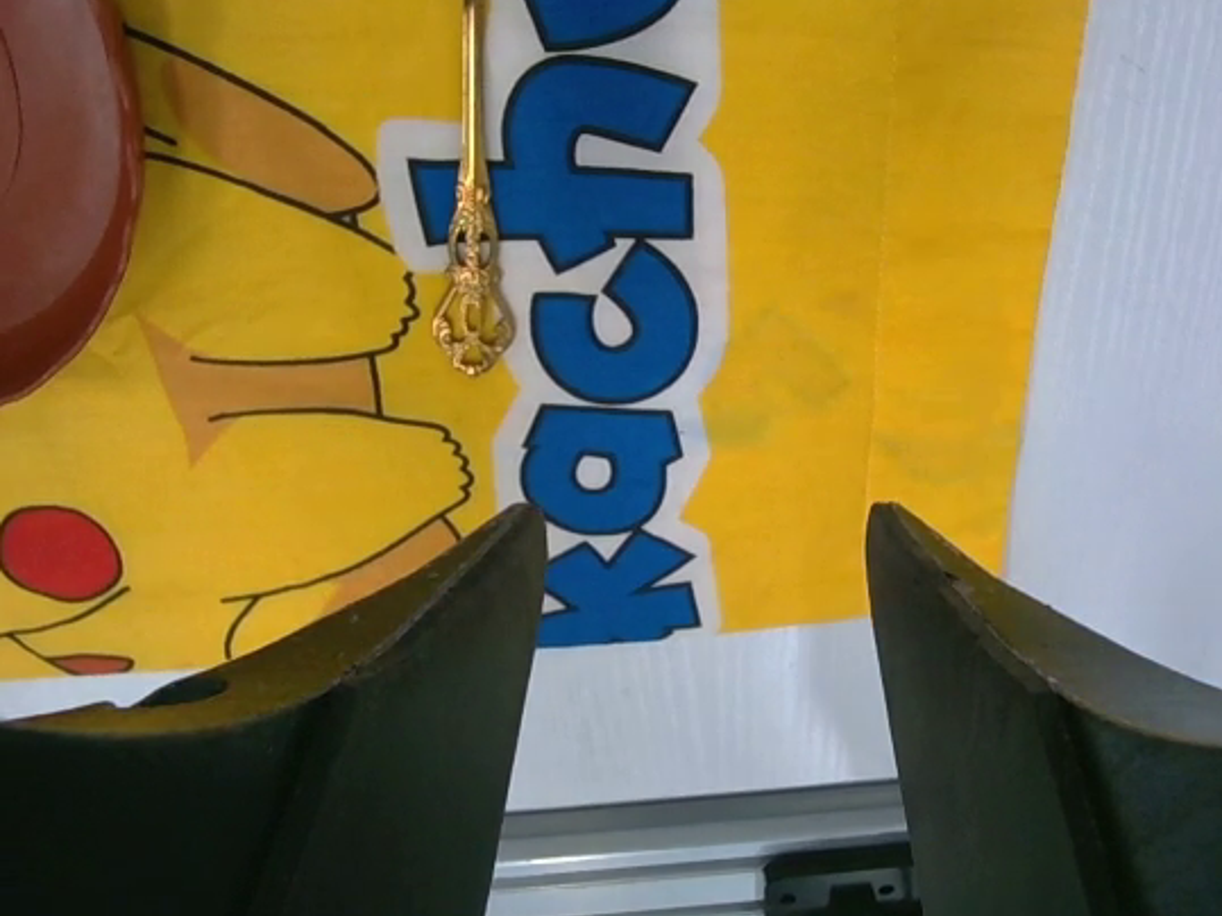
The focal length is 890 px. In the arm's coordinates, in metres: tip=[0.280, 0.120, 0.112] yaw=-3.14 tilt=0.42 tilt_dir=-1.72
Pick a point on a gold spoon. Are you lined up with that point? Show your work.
Gold spoon: pixel (472, 94)
Spot straight below the gripper: (682, 311)
Offset right in the image ≈ -0.047 m
Offset up in the image ≈ 0.055 m
Image right, in the arm's axes = (cos(yaw), sin(yaw)) = (cos(-3.14), sin(-3.14)) = (-1.000, -0.002)
Image up, in the arm's axes = (-sin(yaw), cos(yaw)) = (0.002, -1.000)
Move = offset right * image right + offset up * image up = -0.047 * (-1.000, -0.002) + 0.055 * (0.002, -1.000) = (0.047, -0.055) m
Target = tip + move = (0.280, 0.120) + (0.047, -0.055) = (0.327, 0.065) m
Length of the move = sqrt(0.047^2 + (-0.055)^2) = 0.072 m
Lined up (within 0.02 m)? 0.072 >= 0.02, so no
